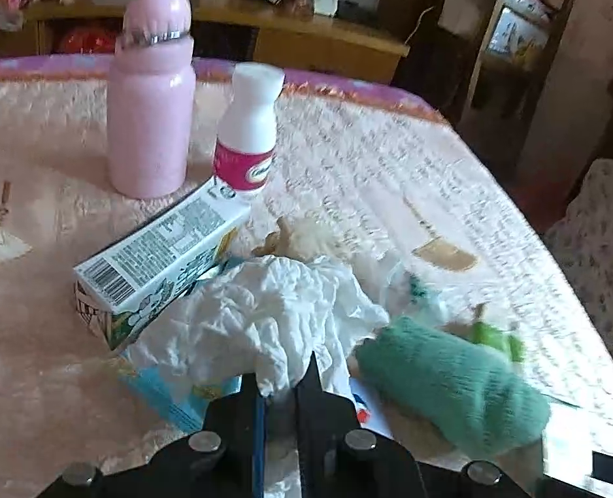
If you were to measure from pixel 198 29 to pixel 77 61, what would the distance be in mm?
836

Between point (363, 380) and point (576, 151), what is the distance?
170.8 cm

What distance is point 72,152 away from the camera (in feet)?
1.092

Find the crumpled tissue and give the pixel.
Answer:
(275,316)

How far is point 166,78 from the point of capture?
0.819 ft

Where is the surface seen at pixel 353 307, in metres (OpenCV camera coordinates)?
(0.017, 0.021, 0.142)

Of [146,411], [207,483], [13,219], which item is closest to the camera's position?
[207,483]

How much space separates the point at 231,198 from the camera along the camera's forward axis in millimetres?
255

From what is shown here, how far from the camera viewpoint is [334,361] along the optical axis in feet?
0.398

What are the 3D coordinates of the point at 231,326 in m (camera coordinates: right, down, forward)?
(-0.022, 0.022, 0.113)

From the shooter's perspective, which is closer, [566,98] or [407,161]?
[407,161]

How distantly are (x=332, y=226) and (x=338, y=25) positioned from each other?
47.22 inches

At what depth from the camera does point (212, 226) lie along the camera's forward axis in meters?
0.233

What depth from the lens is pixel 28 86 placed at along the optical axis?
412 mm

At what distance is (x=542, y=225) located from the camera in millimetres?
1180

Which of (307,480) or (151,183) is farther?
(151,183)

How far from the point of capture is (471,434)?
194 millimetres

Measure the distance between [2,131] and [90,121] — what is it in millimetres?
105
